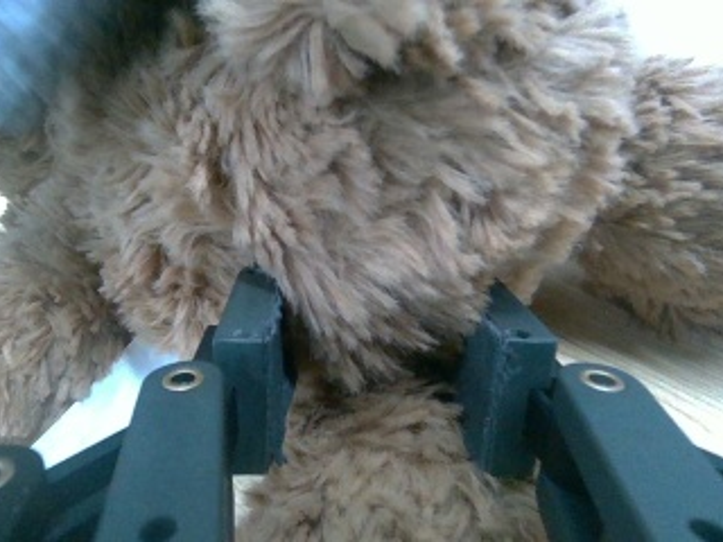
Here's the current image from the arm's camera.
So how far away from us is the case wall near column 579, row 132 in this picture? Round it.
The camera can't see the case wall from here.

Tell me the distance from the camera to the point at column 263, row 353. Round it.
7 cm

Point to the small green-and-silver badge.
I don't see any small green-and-silver badge in this image.

